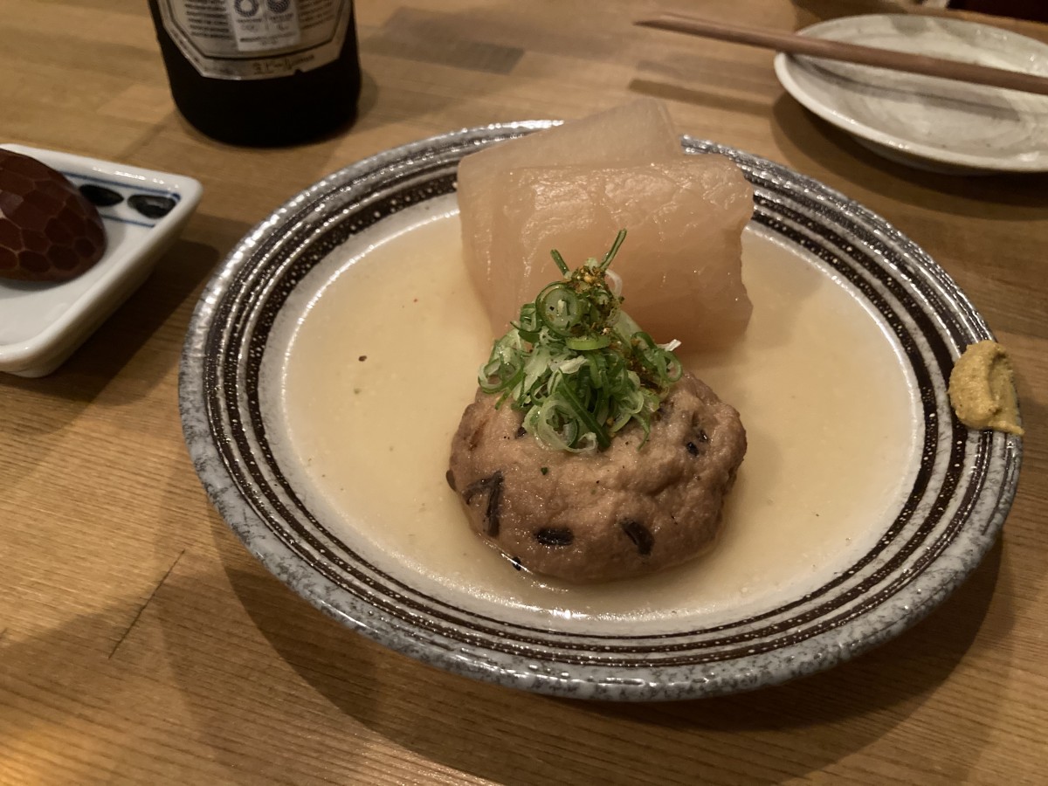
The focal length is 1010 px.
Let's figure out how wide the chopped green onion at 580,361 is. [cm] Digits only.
5.4
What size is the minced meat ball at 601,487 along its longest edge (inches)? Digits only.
2.8
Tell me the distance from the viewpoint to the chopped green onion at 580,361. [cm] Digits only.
26.3
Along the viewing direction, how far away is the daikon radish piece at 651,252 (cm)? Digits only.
30.1
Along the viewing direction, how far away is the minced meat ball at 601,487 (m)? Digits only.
0.261
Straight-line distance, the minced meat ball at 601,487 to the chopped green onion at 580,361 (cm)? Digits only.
3.3
